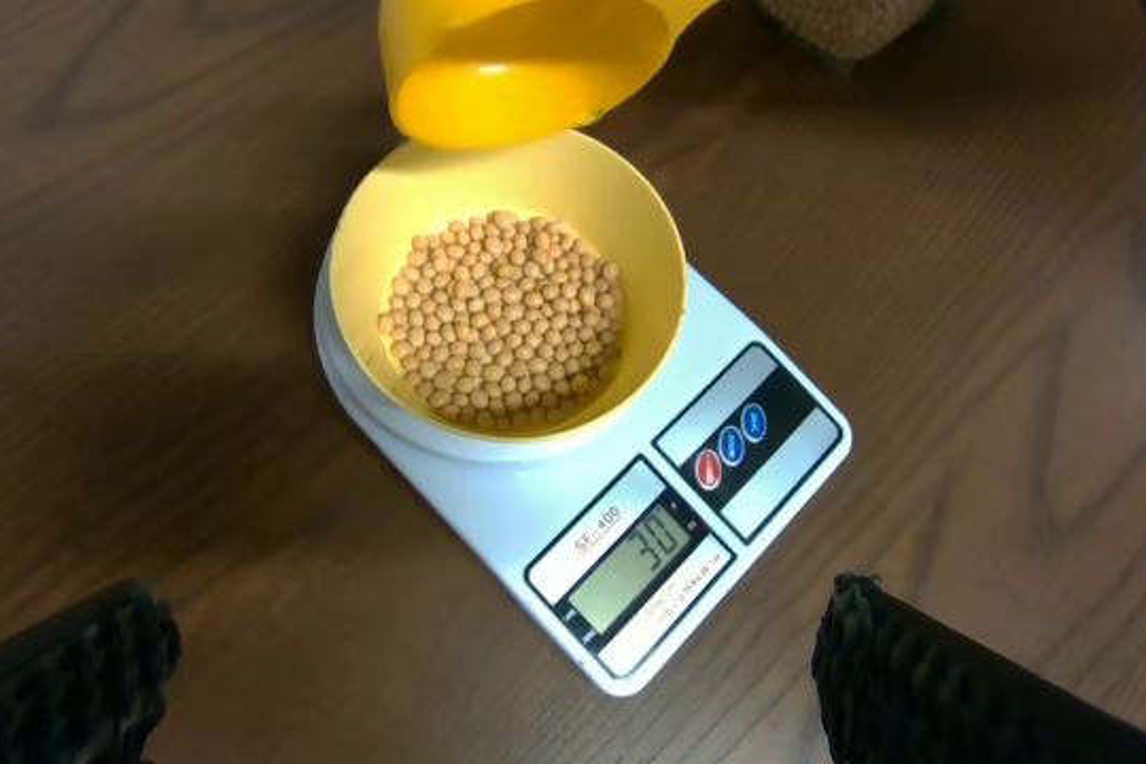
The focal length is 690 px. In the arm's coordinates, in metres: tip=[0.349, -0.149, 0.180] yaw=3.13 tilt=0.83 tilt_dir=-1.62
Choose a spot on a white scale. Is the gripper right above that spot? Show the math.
White scale: at (620, 521)
Going straight down, the gripper lands at: (477, 643)
Offset right in the picture ≈ 0.054 m
Offset up in the picture ≈ 0.045 m
Picture right, in the arm's axes = (cos(yaw), sin(yaw)) = (cos(3.13), sin(3.13)) = (-1.000, 0.012)
Picture up, in the arm's axes = (-sin(yaw), cos(yaw)) = (-0.012, -1.000)
Move = offset right × picture right + offset up × picture up = 0.054 × (-1.000, 0.012) + 0.045 × (-0.012, -1.000) = (-0.055, -0.044) m
New position = tip + move = (0.349, -0.149) + (-0.055, -0.044) = (0.294, -0.193) m
Distance to move = √((-0.055)² + (-0.044)²) = 0.070 m
Lined up (within 0.02 m)? 0.070 ≥ 0.02, so no
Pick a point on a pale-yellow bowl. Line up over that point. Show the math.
Pale-yellow bowl: at (561, 179)
Going straight down, the gripper lands at: (477, 643)
Offset right in the picture ≈ 0.028 m
Offset up in the picture ≈ 0.167 m
Picture right, in the arm's axes = (cos(yaw), sin(yaw)) = (cos(3.13), sin(3.13)) = (-1.000, 0.012)
Picture up, in the arm's axes = (-sin(yaw), cos(yaw)) = (-0.012, -1.000)
Move = offset right × picture right + offset up × picture up = 0.028 × (-1.000, 0.012) + 0.167 × (-0.012, -1.000) = (-0.030, -0.167) m
New position = tip + move = (0.349, -0.149) + (-0.030, -0.167) = (0.319, -0.316) m
Distance to move = √((-0.030)² + (-0.167)²) = 0.170 m
Lined up before moving (within 0.02 m)? 0.170 ≥ 0.02, so no
